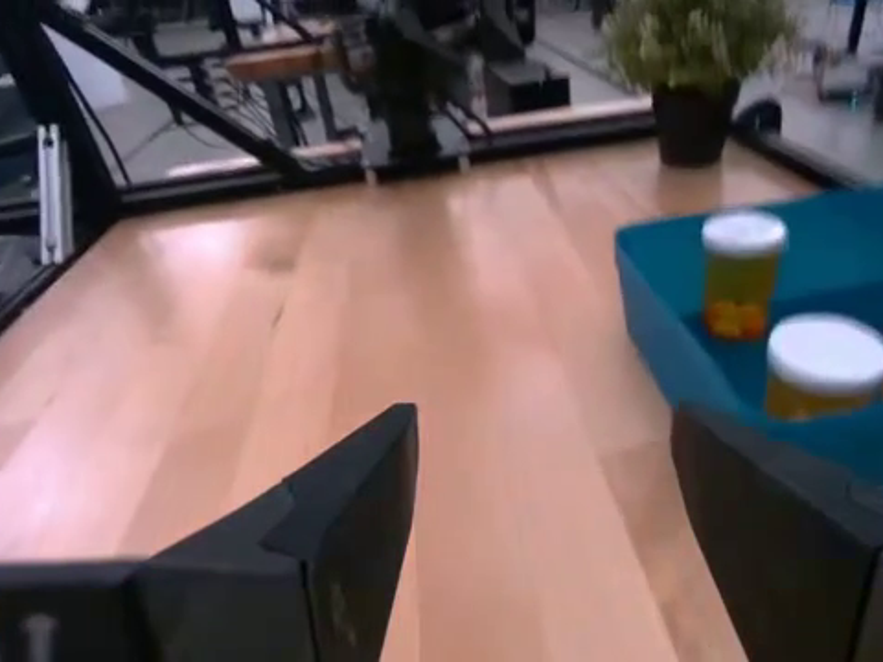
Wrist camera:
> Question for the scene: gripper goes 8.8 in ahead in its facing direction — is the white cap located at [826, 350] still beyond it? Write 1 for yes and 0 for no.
0
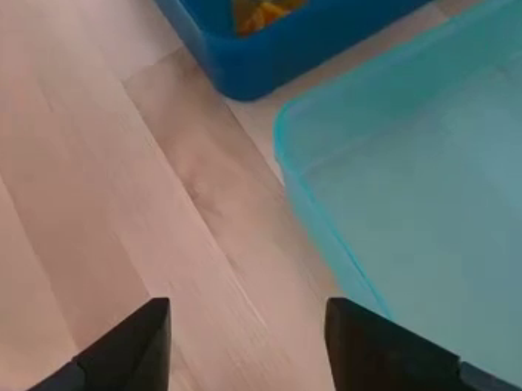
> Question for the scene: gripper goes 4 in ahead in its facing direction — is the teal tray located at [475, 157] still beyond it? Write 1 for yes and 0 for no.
1
